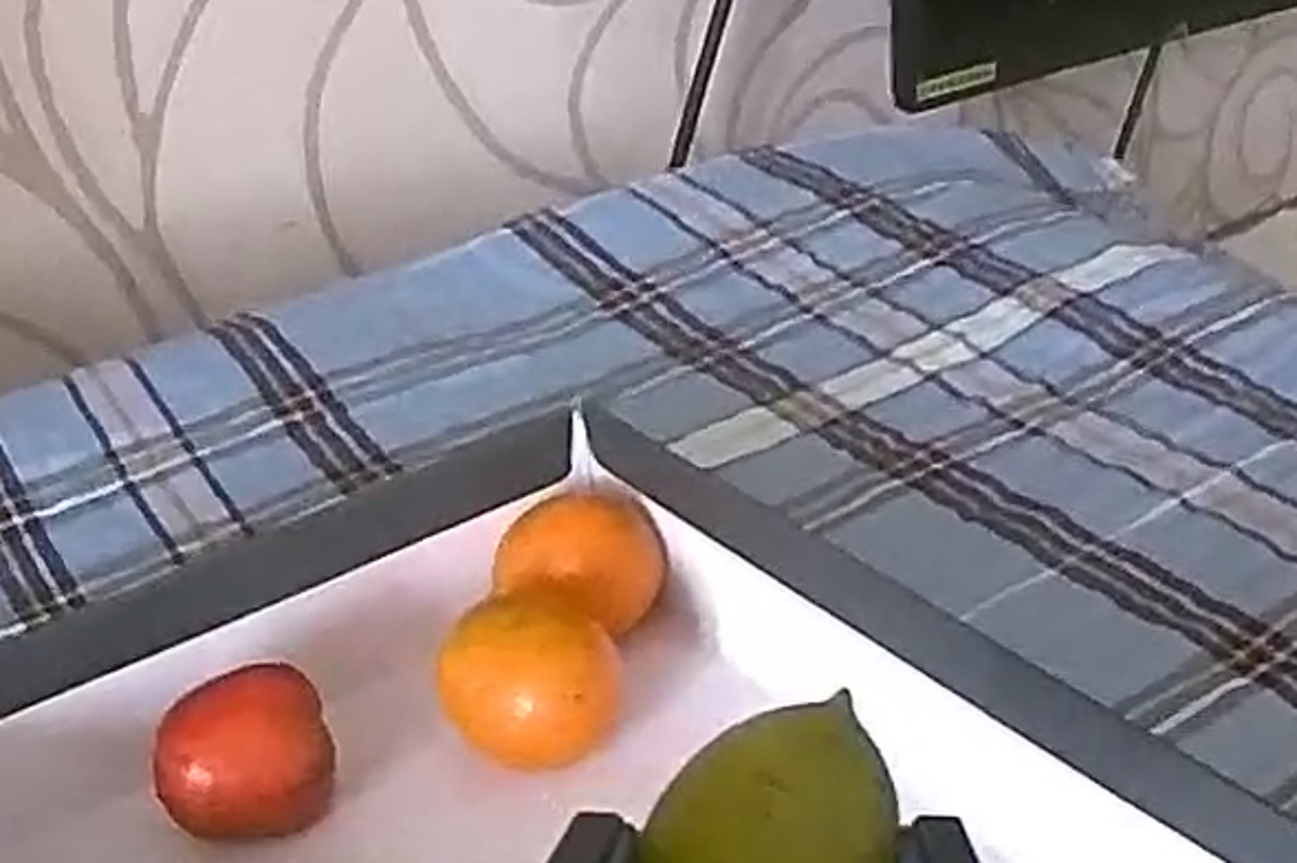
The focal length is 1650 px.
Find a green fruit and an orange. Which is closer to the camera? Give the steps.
Green fruit: at (767, 855), depth ≈ 14.6 cm
Orange: at (533, 674), depth ≈ 29.8 cm
Depths: 14.6 < 29.8
Answer: green fruit
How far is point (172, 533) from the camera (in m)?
0.386
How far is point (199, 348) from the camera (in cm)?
43.2
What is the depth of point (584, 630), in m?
0.304
